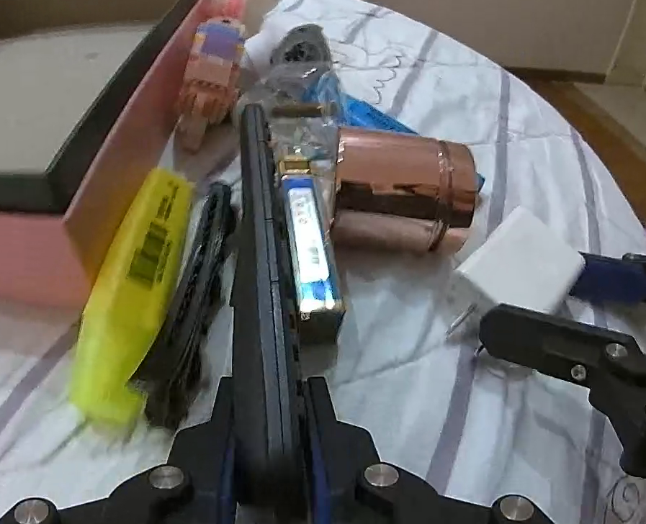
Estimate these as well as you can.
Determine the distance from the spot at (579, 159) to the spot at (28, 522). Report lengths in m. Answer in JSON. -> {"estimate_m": 0.316}
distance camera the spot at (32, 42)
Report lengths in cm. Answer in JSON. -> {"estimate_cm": 27.9}
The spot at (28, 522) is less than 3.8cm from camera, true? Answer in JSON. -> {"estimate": false}
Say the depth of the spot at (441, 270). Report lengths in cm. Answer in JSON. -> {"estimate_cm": 17.2}
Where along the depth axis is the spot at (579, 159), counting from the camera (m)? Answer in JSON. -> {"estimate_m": 0.251}
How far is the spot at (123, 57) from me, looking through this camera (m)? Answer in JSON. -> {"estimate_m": 0.258}
